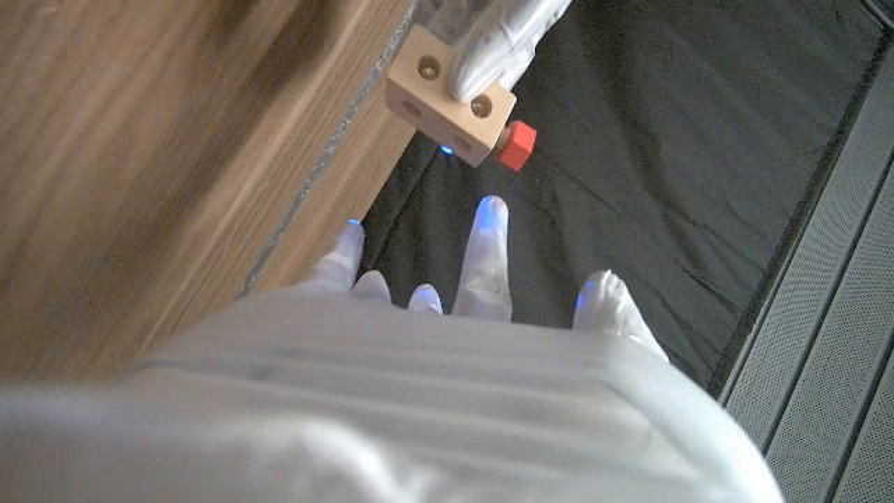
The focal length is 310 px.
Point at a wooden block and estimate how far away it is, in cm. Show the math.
Pixel: (429, 62)
Edges: (394, 60), (499, 133)
Apparent span = sqrt((499 - 394)^2 + (133 - 60)^2) = 128 px
True span: about 6.0 cm
Distance from the camera = focal length * true span / apparent span = 310 * 6.0 / 128 = 14.5 cm
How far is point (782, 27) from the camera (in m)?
0.700
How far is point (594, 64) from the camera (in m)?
0.648
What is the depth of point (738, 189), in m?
0.683
